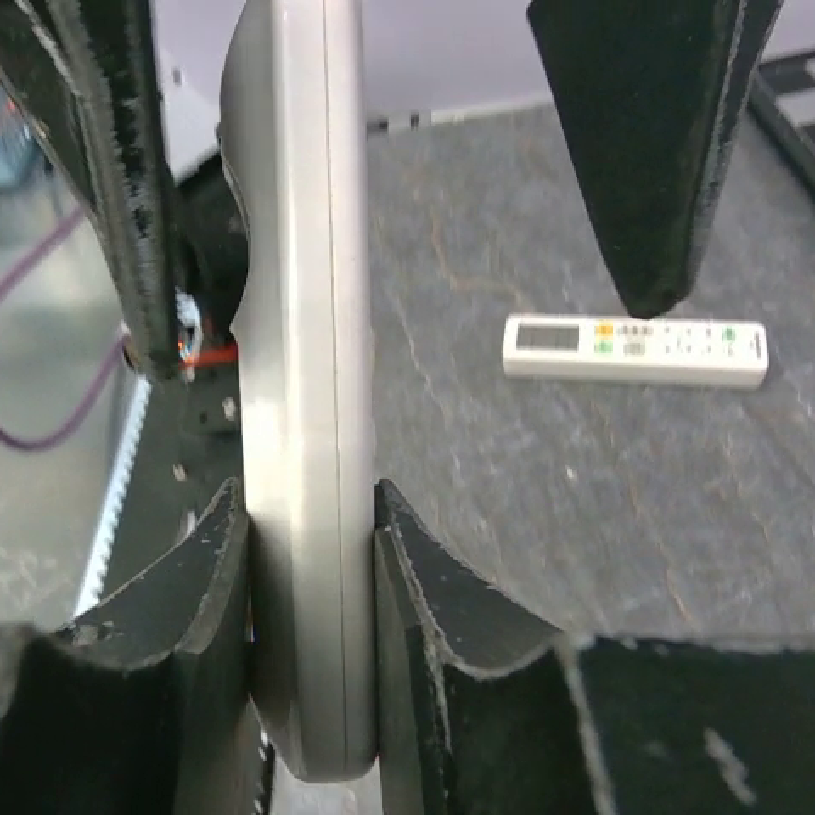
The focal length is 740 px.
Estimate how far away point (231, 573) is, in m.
0.097
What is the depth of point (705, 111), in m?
0.118
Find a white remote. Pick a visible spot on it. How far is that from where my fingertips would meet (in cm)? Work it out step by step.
Where the fingertips would meet: pixel (316, 492), depth ≈ 15.0 cm
White remote: pixel (590, 348), depth ≈ 44.5 cm
Ahead = object depth - fingertip depth = 44.5 - 15.0 = 29.5 cm
Right of the fingertips ≈ 16.3 cm
Down from the fingertips ≈ -5.4 cm
Distance = √(ahead² + right² + down²) = √(29.5² + 16.3² + (-5.4)²) = 34.1 cm
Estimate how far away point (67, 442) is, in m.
0.518
